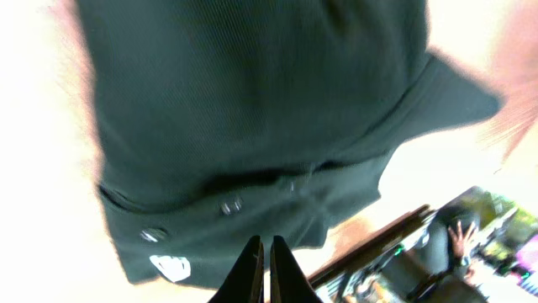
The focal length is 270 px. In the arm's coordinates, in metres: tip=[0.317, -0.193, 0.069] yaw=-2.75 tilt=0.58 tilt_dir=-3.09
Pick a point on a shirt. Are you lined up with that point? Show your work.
Shirt: at (253, 101)
Spot straight below the gripper: (211, 168)
Offset right in the image ≈ 0.022 m
Offset up in the image ≈ 0.031 m
Image right, in the arm's axes = (cos(yaw), sin(yaw)) = (cos(-2.75), sin(-2.75)) = (-0.924, -0.382)
Image up, in the arm's axes = (-sin(yaw), cos(yaw)) = (0.382, -0.924)
Move = offset right · image right + offset up · image up = 0.022 · (-0.924, -0.382) + 0.031 · (0.382, -0.924) = (-0.008, -0.037) m
Goal = tip + move = (0.317, -0.193) + (-0.008, -0.037) = (0.309, -0.230) m
Distance to move = √((-0.008)² + (-0.037)²) = 0.038 m
Lined up (within 0.02 m)? 0.038 ≥ 0.02, so no
